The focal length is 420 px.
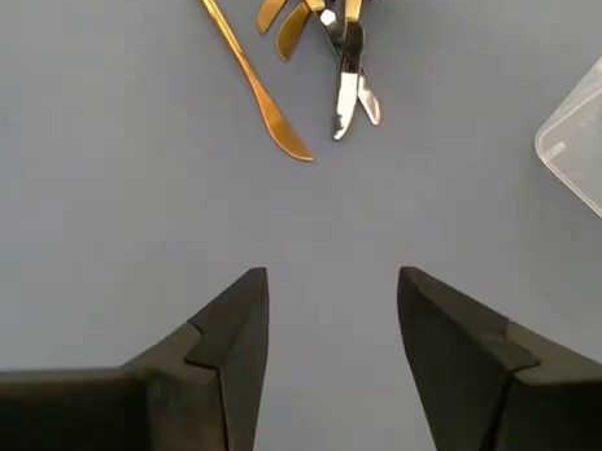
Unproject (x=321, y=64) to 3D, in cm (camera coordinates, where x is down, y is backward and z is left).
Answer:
(-12.0, -31.3, -1.5)

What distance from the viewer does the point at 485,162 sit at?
0.964 feet

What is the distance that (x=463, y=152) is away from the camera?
11.63 inches

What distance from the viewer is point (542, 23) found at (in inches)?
13.76

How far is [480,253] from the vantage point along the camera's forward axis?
268 millimetres

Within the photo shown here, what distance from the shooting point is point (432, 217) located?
0.28 m

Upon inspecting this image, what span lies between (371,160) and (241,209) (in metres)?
0.09

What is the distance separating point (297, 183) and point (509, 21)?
234 millimetres

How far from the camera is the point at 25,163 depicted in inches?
10.34

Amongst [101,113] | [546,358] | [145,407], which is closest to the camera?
[145,407]

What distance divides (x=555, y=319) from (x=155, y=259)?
243 mm

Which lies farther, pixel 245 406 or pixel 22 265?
pixel 22 265

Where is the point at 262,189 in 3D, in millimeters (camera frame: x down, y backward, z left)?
(-23, -271, 25)

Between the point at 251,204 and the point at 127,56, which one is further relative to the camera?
the point at 127,56

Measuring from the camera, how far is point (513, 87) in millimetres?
321

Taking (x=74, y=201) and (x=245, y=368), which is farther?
(x=74, y=201)

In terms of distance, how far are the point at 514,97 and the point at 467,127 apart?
0.05 meters

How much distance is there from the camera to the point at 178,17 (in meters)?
0.32

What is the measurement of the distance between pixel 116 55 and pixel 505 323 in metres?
0.32

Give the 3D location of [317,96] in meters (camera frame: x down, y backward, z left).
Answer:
(-0.092, -0.302, -0.011)

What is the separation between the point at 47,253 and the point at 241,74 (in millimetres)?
176

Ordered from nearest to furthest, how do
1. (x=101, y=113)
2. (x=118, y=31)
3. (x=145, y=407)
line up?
(x=145, y=407)
(x=101, y=113)
(x=118, y=31)

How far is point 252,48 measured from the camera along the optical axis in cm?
31.3
